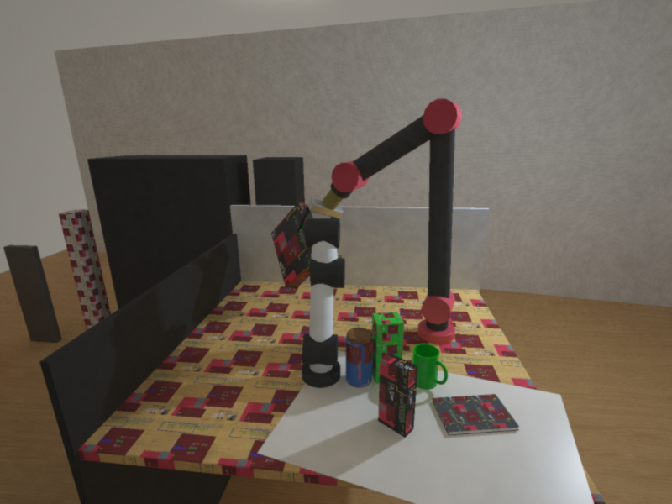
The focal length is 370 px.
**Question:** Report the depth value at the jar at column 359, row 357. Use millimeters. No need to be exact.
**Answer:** Approx. 996 mm

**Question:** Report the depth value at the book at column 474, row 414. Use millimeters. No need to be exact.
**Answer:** Approx. 915 mm

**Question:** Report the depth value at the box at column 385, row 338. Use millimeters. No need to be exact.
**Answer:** Approx. 1007 mm

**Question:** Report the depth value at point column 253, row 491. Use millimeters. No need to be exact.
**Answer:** Approx. 1663 mm

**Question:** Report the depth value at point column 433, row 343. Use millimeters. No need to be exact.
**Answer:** Approx. 1244 mm

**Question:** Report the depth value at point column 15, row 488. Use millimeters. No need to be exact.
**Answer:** Approx. 1690 mm

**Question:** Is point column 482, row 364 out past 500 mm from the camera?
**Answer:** Yep

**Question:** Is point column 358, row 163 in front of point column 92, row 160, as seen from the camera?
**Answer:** Yep

